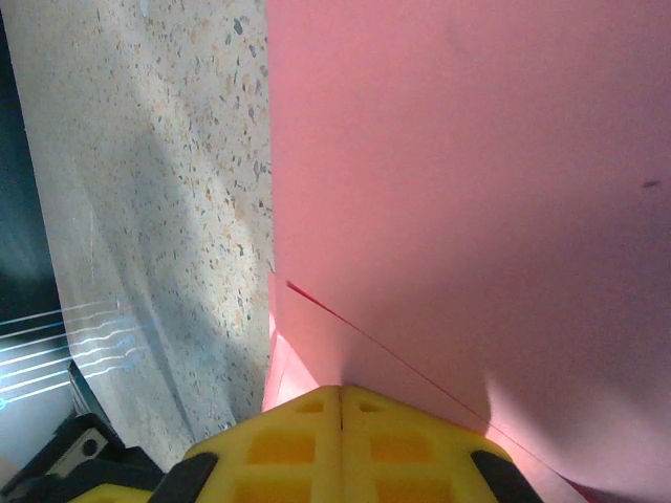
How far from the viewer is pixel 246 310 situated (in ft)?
0.43

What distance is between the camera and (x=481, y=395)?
69mm

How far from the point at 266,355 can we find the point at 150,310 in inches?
4.62

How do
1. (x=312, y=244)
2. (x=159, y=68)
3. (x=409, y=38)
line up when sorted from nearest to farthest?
(x=409, y=38) → (x=312, y=244) → (x=159, y=68)

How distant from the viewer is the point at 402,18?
0.07 meters

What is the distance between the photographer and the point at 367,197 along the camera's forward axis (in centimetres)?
7.9

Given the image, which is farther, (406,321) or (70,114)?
(70,114)

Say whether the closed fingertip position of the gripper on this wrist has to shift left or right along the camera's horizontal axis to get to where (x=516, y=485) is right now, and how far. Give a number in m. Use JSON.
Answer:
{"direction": "right", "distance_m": 0.023}

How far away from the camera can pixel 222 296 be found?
0.14 metres

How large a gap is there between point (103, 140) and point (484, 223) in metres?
0.23

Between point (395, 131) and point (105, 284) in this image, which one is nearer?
point (395, 131)

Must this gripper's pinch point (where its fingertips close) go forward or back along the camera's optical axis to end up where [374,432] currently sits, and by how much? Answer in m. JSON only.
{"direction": "back", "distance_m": 0.022}

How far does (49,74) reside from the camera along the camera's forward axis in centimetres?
31.2

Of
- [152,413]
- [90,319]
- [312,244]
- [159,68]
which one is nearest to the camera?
[312,244]

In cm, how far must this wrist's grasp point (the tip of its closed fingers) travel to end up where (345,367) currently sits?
0.9

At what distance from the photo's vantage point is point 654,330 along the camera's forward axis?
49mm

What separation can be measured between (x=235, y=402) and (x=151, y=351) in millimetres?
101

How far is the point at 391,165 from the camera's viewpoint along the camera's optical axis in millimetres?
73

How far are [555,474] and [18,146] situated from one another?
665mm

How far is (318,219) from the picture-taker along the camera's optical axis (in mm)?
91

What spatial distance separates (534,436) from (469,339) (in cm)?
1.7

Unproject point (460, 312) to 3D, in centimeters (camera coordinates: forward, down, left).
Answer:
(6.8, 1.0, -2.1)

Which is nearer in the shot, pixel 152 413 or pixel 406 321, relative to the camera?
pixel 406 321

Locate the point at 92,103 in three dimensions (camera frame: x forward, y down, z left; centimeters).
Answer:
(23.2, -8.7, 13.9)

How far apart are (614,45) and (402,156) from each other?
0.107ft

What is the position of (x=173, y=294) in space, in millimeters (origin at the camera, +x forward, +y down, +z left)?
(180, 17, 72)

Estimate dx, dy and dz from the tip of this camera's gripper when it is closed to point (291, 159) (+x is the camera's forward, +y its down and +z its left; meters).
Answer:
(0.002, -0.057, 0.012)
